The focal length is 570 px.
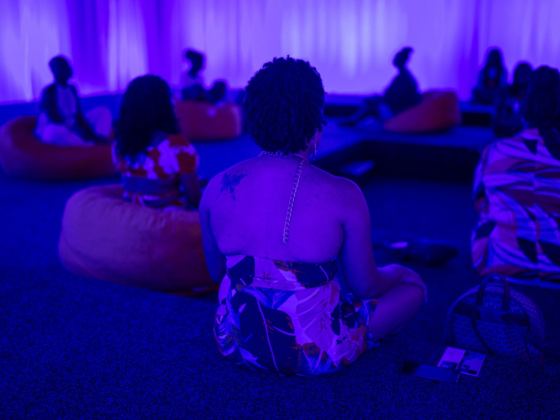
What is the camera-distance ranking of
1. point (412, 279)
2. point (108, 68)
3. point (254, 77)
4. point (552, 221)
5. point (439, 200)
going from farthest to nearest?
point (108, 68), point (439, 200), point (552, 221), point (412, 279), point (254, 77)

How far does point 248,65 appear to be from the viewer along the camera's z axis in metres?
10.1

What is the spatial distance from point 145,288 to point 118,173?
2435 mm

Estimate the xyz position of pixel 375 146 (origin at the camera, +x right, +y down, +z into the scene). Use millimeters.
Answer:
(952, -629, 5741)

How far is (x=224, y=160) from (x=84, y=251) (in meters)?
2.62

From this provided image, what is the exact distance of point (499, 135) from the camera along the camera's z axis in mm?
5462

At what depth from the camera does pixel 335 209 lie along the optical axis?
1.40 meters

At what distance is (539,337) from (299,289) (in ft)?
2.98

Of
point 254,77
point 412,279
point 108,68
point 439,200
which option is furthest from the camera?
point 108,68

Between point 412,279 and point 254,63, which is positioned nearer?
point 412,279

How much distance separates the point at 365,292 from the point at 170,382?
23.4 inches

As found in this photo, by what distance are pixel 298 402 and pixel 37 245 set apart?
2.23 metres

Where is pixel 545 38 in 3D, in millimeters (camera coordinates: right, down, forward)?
(3775, -2444, 8226)

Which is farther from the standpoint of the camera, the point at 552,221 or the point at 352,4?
the point at 352,4

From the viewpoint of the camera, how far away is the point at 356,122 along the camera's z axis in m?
6.72

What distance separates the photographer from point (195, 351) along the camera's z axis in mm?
1737

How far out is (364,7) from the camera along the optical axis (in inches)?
359

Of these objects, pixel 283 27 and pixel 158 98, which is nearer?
pixel 158 98

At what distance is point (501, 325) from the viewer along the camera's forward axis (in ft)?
5.91

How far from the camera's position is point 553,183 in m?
2.48

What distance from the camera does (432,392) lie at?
1.52 meters

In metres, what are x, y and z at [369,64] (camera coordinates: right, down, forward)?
(1.44, -2.34, 9.28)

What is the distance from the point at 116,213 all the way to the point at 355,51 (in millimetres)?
7542
